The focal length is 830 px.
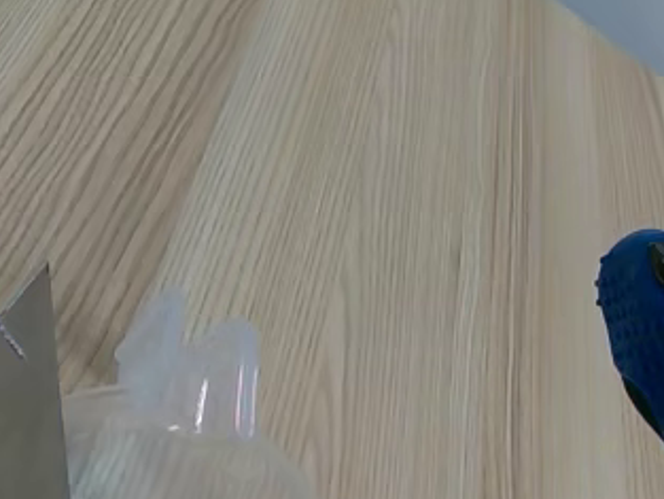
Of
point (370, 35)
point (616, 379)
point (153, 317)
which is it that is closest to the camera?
point (153, 317)

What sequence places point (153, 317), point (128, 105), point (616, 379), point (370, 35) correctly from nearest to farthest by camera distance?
point (153, 317) → point (128, 105) → point (616, 379) → point (370, 35)

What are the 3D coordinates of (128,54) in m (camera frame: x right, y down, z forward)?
(-0.091, -0.087, 0.369)

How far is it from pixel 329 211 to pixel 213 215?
62 millimetres

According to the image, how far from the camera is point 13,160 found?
0.309m

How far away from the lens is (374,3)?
0.502 meters

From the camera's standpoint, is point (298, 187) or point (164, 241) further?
point (298, 187)

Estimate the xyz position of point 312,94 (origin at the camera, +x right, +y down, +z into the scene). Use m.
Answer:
(-0.010, -0.079, 0.425)

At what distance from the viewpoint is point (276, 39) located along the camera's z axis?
0.433 meters

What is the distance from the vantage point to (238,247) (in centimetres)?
34.7

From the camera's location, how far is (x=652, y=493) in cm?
40.3

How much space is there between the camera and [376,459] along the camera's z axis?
32.6 centimetres

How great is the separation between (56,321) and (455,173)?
24.6 cm

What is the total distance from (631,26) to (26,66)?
1.757ft

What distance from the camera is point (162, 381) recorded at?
29.3 cm

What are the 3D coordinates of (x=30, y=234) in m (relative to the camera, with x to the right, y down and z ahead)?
(-0.107, -0.005, 0.296)

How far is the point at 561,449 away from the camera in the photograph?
385 millimetres

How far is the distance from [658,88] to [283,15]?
0.368m

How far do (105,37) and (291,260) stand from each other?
0.129 metres

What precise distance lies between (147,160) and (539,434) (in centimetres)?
21.4

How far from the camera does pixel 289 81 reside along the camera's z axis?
421 mm

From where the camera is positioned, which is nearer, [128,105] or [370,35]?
[128,105]

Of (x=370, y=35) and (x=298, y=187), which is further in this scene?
(x=370, y=35)
